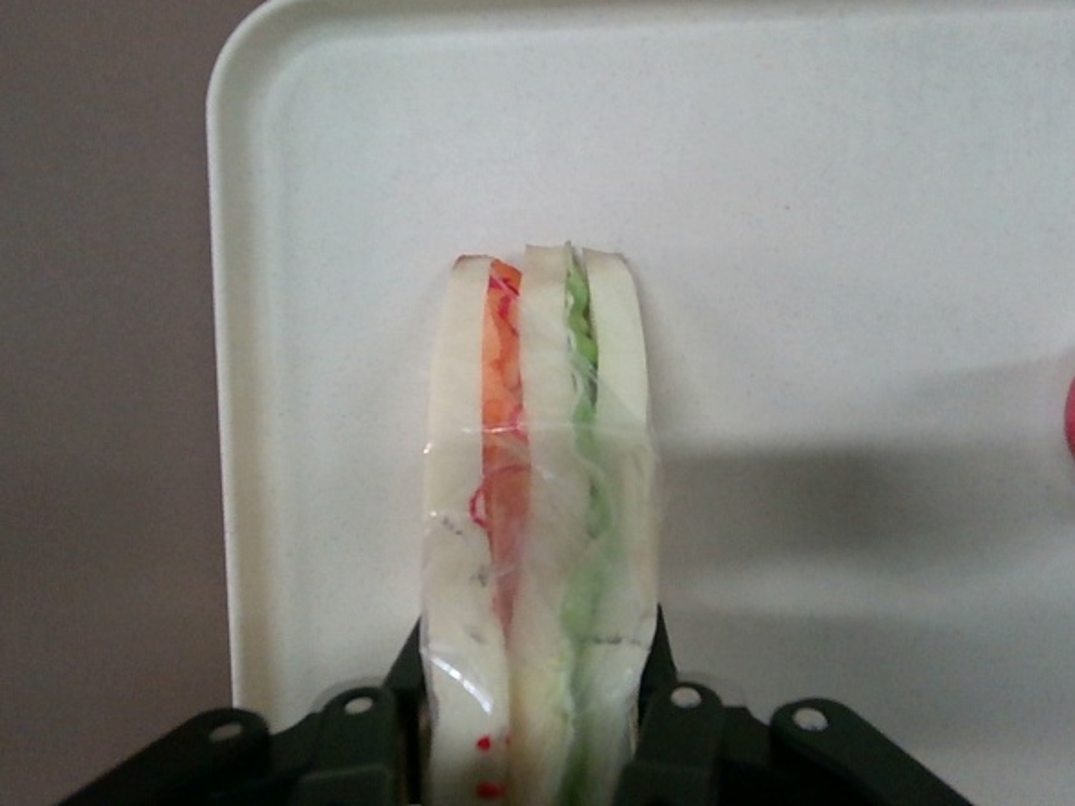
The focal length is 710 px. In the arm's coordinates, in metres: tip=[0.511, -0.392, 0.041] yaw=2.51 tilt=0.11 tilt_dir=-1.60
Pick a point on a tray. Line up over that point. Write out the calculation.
Tray: pixel (870, 177)
Going straight down, the gripper lands at: (535, 605)
Offset right in the image ≈ 0.084 m
Offset up in the image ≈ 0.102 m
Image right, in the arm's axes = (cos(yaw), sin(yaw)) = (cos(2.51), sin(2.51)) = (-0.807, 0.590)
Image up, in the arm's axes = (-sin(yaw), cos(yaw)) = (-0.590, -0.807)
Move = offset right · image right + offset up · image up = 0.084 · (-0.807, 0.590) + 0.102 · (-0.590, -0.807) = (-0.128, -0.033) m
New position = tip + move = (0.511, -0.392) + (-0.128, -0.033) = (0.383, -0.425) m
Length of the move = √((-0.128)² + (-0.033)²) = 0.132 m
Lined up before moving (within 0.02 m)? 0.132 ≥ 0.02, so no
